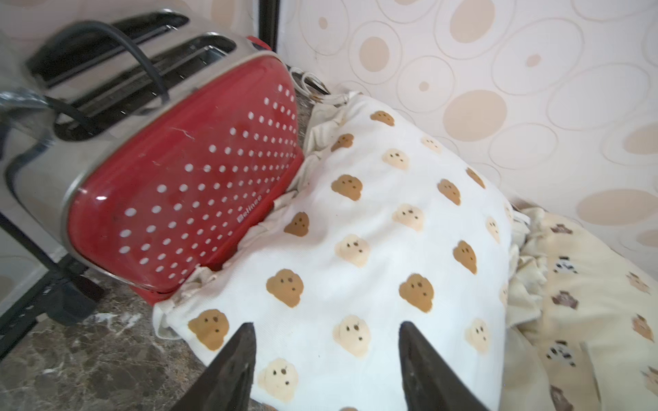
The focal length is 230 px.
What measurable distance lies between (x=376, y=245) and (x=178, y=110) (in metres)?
0.216

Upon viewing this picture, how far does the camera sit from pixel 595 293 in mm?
342

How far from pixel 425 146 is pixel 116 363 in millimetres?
462

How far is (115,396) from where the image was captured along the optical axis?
239 mm

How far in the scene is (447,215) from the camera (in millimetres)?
296

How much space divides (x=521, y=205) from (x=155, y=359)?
0.728 m

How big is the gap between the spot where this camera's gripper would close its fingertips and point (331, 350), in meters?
0.163

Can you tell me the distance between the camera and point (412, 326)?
8.9cm

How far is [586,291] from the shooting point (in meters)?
0.347

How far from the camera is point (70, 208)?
0.454 feet

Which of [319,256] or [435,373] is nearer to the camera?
[435,373]

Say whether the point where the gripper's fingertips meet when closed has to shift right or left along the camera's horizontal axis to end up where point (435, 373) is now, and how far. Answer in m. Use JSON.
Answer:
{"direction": "right", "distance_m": 0.032}

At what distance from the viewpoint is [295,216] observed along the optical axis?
0.283 m

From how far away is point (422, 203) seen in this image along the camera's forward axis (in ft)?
0.964

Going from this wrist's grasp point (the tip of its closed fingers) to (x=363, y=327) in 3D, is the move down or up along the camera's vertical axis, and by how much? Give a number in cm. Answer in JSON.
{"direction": "down", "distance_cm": 6.9}

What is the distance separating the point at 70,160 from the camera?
0.461 ft

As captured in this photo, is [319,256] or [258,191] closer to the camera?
[319,256]

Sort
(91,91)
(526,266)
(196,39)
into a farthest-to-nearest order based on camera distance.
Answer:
(526,266) → (196,39) → (91,91)

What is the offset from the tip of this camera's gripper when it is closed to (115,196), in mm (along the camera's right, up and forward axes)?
(-136, 55, 52)

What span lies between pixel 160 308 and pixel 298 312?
0.137 m

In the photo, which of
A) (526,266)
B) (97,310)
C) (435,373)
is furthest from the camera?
(526,266)

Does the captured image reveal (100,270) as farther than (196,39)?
No

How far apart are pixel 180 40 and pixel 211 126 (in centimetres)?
9.2

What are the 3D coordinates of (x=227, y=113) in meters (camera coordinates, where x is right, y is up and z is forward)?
(-0.083, 0.072, 0.193)

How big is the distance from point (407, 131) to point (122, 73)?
13.32 inches

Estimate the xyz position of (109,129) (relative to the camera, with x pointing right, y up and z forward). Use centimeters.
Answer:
(-14.3, 4.6, 15.1)

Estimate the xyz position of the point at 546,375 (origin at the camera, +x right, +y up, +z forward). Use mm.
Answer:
(297, -216, 310)
